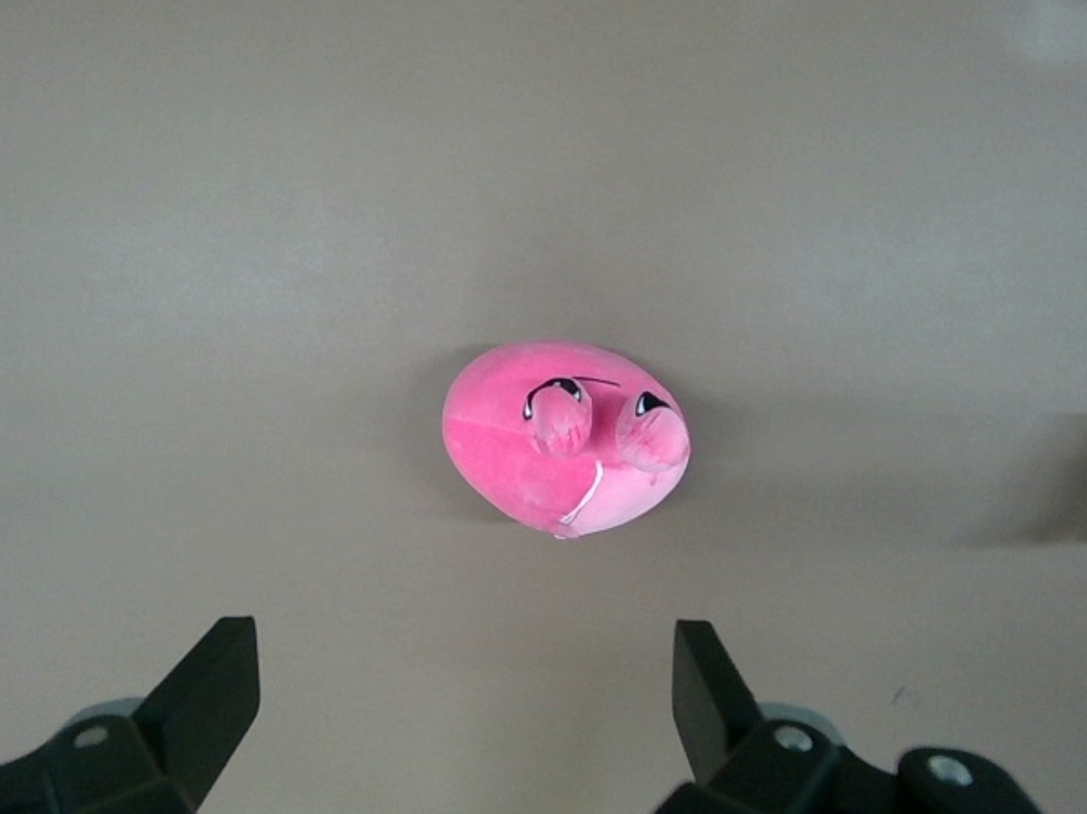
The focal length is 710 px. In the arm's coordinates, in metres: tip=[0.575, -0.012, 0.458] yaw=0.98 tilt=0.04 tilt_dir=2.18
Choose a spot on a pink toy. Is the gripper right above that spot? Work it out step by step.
Pink toy: pixel (563, 432)
Spot straight below the gripper: (490, 459)
Error right in the picture ≈ 0.047 m
Error up in the picture ≈ 0.024 m
Picture right, in the arm's axes = (cos(yaw), sin(yaw)) = (cos(0.98), sin(0.98)) = (0.557, 0.830)
Picture up, in the arm's axes = (-sin(yaw), cos(yaw)) = (-0.830, 0.557)
Move = error right * picture right + error up * picture up = 0.047 * (0.557, 0.830) + 0.024 * (-0.830, 0.557) = (0.006, 0.052) m
Goal = tip + move = (0.575, -0.012) + (0.006, 0.052) = (0.581, 0.040) m
Distance to move = sqrt(0.006^2 + 0.052^2) = 0.052 m
Lined up (within 0.02 m)? 0.052 >= 0.02, so no
